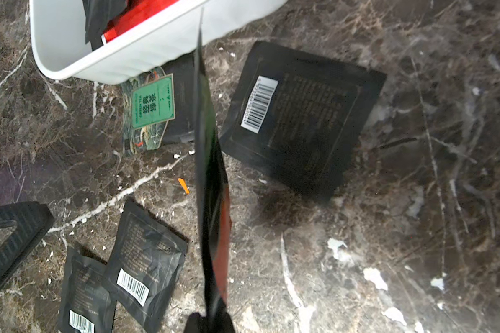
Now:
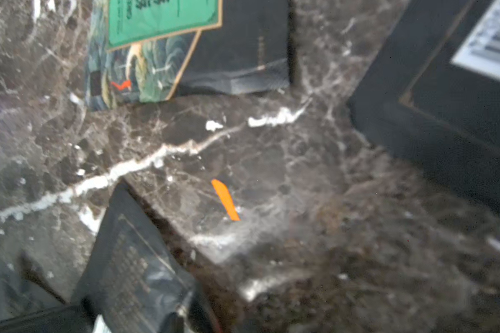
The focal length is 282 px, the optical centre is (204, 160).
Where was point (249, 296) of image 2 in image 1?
[195, 224]
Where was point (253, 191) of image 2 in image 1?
[193, 179]
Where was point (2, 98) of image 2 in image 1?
[73, 157]
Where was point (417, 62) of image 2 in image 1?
[233, 126]
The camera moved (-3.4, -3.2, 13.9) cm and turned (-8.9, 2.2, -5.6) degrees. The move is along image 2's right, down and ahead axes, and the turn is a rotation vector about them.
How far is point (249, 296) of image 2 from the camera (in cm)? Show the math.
In image 1: (195, 224)
Lens distortion: small, but non-square pixels can throw off triangulation
Estimated depth ≈ 9.6 cm
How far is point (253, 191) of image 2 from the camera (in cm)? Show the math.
In image 1: (193, 179)
Lens distortion: small
Corrected for the turn = (193, 179) rotated by (8.9, -2.2, 5.6) degrees = (182, 133)
Disparity in x = 182 − 253 = -71 px
Pixels from centre = 182 − 204 = -22 px
Depth = (focal length × move right − pixels from centre × move ahead) ÷ disparity = (282 × (-3.4) − (-22) × 13.9) ÷ (-71) = (-958.8 − (-305.8)) ÷ (-71) = -653 ÷ (-71) = 9.2 cm
